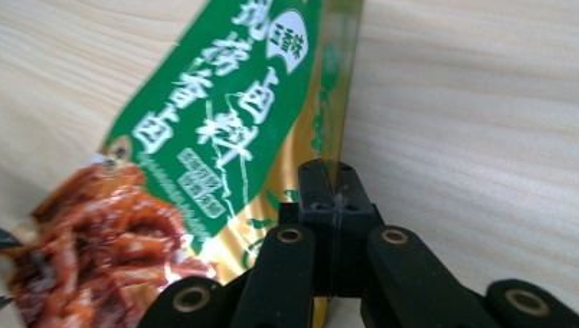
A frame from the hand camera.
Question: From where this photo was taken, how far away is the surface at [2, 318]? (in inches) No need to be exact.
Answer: 7 inches

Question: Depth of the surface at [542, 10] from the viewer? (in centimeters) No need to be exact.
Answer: 13 centimeters

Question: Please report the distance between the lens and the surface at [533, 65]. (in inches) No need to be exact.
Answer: 5 inches

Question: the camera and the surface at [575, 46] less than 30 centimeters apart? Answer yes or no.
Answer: Yes

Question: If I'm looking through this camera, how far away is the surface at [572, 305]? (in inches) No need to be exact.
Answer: 4 inches

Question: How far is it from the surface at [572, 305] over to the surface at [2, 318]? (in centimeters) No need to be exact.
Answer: 26 centimeters

